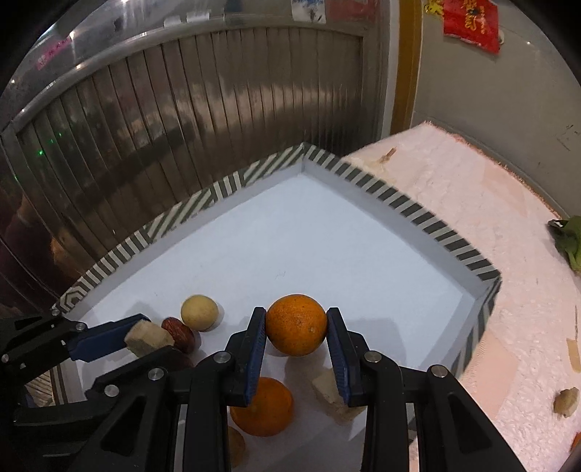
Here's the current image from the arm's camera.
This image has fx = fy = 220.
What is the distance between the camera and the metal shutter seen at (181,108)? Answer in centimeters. about 21.2 cm
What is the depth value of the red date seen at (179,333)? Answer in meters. about 0.124 m
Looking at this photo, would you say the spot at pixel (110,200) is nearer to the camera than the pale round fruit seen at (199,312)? no
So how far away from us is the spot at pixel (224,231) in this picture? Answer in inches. about 7.7 in
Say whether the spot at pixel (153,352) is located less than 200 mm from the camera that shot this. yes
